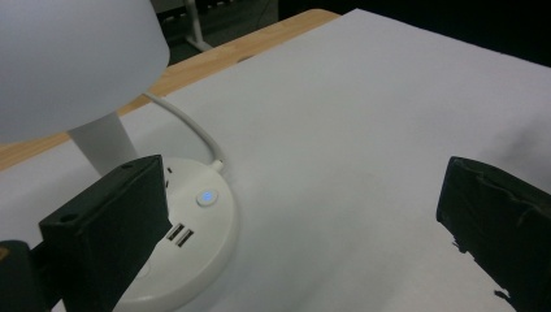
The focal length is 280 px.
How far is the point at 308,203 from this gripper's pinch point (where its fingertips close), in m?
0.132

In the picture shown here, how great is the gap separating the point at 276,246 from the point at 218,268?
1.85 inches

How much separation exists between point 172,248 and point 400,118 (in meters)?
0.264

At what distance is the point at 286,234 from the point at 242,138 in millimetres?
117

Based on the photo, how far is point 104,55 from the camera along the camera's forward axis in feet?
0.290

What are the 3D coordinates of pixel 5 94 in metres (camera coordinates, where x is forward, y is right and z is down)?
(0.079, -0.076, -0.017)

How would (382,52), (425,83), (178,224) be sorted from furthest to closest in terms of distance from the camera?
1. (382,52)
2. (425,83)
3. (178,224)

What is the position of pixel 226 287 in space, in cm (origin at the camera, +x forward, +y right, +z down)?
(19.4, -3.4, 9.1)

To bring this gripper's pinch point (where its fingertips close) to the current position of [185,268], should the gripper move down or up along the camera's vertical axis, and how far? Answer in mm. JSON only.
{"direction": "down", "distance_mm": 63}

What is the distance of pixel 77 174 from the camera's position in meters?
0.267

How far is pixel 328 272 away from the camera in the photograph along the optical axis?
0.658 feet

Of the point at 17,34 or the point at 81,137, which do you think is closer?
the point at 17,34

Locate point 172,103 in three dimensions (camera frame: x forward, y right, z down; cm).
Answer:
(33.8, -12.4, -6.4)

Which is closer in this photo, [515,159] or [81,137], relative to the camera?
[81,137]

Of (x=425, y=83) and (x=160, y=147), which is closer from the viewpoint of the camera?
(x=160, y=147)

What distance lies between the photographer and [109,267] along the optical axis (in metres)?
0.064

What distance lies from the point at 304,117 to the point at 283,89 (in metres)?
0.060

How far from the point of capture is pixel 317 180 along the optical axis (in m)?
0.257

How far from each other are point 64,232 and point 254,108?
0.283 m

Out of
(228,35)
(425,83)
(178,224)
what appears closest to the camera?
(178,224)

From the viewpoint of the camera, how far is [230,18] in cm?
216.6

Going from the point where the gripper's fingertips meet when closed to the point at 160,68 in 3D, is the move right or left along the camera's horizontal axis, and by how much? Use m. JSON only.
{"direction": "left", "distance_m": 0.055}

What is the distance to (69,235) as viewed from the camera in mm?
56

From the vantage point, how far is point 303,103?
33.5 cm

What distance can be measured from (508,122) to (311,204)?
246 mm

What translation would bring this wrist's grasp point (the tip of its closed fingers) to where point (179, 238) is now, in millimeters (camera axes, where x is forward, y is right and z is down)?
(74, -73, 47)

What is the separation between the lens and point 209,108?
1.085ft
